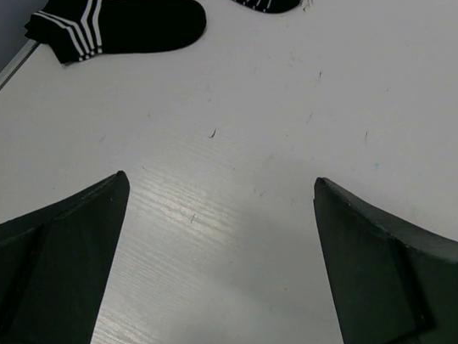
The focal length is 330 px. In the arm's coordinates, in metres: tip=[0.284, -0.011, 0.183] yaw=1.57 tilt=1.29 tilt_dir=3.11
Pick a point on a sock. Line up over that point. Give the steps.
Sock: at (83, 26)
Going straight down, the gripper lands at: (205, 236)
Error right in the image ≈ -0.147 m
Error up in the image ≈ 0.221 m
Image right, in the arm's axes = (cos(yaw), sin(yaw)) = (cos(1.57), sin(1.57)) = (0.001, 1.000)
Image up, in the arm's axes = (-sin(yaw), cos(yaw)) = (-1.000, 0.001)
Move = error right * image right + error up * image up = -0.147 * (0.001, 1.000) + 0.221 * (-1.000, 0.001) = (-0.221, -0.147) m
Goal = tip + move = (0.284, -0.011) + (-0.221, -0.147) = (0.063, -0.158) m
Distance to move = sqrt((-0.221)^2 + (-0.147)^2) = 0.265 m
Lined up to begin with (within 0.02 m)? 0.265 >= 0.02, so no
